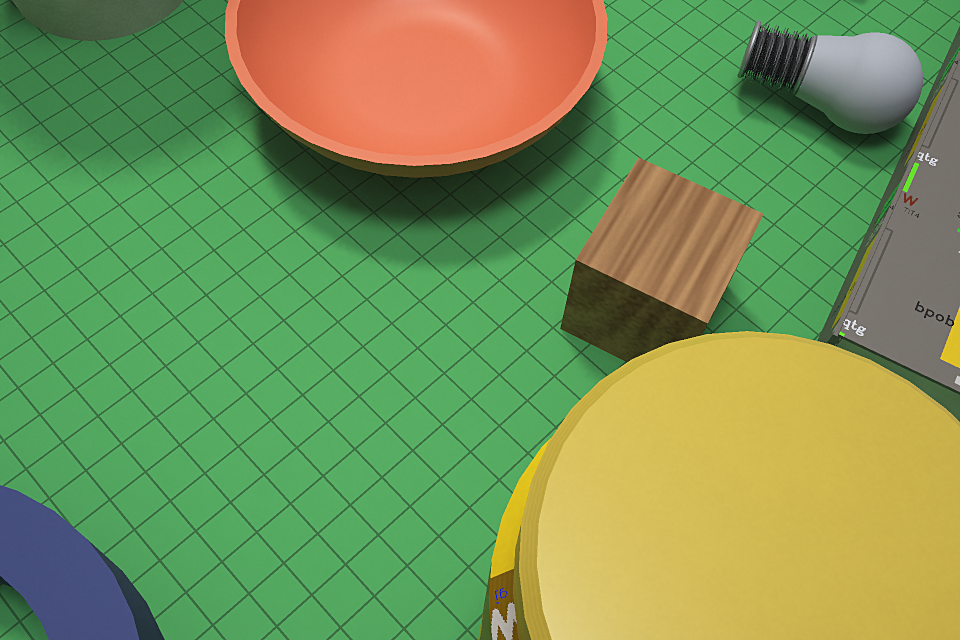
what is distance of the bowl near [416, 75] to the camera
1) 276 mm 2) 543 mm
1

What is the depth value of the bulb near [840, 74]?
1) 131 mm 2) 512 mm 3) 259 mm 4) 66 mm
3

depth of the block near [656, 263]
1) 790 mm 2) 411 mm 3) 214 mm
3

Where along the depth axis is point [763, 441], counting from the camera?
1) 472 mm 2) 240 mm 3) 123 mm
3

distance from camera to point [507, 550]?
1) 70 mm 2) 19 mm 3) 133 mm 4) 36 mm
3

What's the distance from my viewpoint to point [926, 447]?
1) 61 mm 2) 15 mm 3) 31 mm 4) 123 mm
4

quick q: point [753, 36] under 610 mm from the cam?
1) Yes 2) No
1

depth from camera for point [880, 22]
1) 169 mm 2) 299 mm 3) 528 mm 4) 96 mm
2

